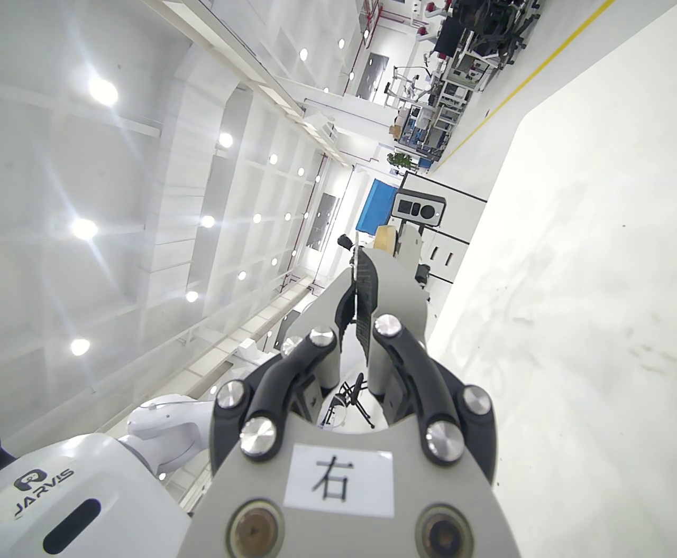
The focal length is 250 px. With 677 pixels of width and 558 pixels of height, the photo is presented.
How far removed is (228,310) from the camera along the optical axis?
16.003ft

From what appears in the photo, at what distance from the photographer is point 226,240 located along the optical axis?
14.090 ft

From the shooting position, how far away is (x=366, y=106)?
14.816 ft

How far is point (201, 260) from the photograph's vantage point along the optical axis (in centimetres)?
403.4

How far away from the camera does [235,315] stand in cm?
511.5

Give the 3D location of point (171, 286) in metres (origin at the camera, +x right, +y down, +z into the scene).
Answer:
(-2.257, 0.277, 3.598)

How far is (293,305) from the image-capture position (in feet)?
19.68

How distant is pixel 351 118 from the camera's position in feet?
15.12

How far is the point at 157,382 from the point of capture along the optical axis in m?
3.92

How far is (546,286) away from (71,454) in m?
0.65

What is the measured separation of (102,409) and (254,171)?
4064 millimetres

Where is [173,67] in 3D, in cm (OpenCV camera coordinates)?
(-171.5, -216.6, 266.4)

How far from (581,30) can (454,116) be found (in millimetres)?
3313

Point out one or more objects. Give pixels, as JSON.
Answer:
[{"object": "key", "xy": [353, 247]}, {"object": "padlock", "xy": [387, 236]}]

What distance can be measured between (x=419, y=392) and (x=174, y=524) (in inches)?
18.73

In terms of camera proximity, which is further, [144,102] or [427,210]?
[144,102]

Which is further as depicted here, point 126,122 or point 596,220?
point 126,122

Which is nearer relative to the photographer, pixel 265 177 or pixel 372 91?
pixel 265 177
